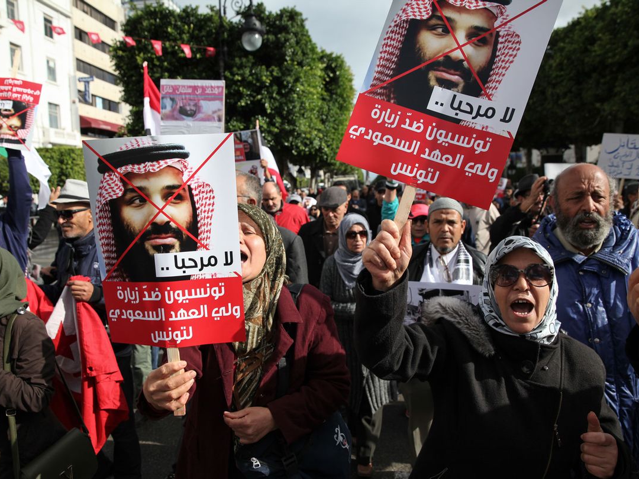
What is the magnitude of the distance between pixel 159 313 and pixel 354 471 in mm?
2516

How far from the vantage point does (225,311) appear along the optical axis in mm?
1601

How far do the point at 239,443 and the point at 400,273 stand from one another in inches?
36.2

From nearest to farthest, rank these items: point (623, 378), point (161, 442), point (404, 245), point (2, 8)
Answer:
point (404, 245), point (623, 378), point (161, 442), point (2, 8)

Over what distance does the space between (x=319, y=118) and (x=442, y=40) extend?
22605mm

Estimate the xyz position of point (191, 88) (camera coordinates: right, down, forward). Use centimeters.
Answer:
(-192, -227, 681)

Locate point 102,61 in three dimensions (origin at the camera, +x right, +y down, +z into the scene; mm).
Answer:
(-20034, -16423, 41568)

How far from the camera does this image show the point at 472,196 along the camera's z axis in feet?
5.09

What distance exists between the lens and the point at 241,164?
284 inches

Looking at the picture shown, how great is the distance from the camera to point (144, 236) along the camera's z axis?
1.55 metres

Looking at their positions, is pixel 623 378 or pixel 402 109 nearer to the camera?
pixel 402 109

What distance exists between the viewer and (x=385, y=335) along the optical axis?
1488 millimetres

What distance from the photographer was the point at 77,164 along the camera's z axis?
27608 millimetres

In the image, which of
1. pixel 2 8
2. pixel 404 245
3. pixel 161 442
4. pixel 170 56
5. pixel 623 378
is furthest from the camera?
pixel 2 8

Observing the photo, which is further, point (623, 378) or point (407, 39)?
point (623, 378)

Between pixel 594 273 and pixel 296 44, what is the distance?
16094 mm

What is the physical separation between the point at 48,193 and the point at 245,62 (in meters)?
12.3

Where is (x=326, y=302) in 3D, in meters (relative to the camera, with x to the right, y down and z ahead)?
(0.03, 0.28, 1.99)

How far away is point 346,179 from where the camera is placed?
28.3 metres

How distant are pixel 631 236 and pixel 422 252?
1.28 m

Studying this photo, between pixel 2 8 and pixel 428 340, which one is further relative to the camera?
pixel 2 8

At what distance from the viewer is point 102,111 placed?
140 feet

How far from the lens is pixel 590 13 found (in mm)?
24598
